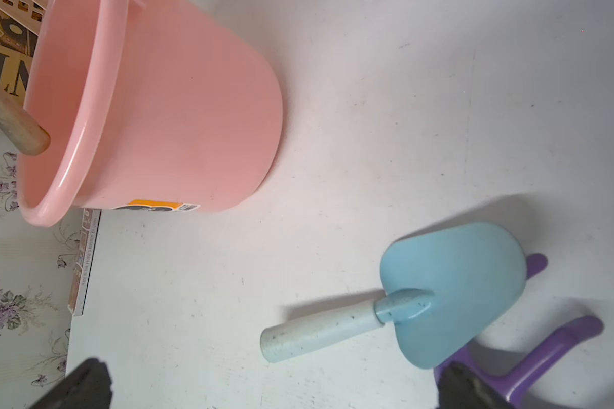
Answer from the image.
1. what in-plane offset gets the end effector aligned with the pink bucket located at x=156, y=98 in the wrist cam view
left 74 mm, then up 34 mm
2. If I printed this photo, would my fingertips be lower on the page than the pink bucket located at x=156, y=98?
yes
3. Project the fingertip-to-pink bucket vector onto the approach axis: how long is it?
161 mm
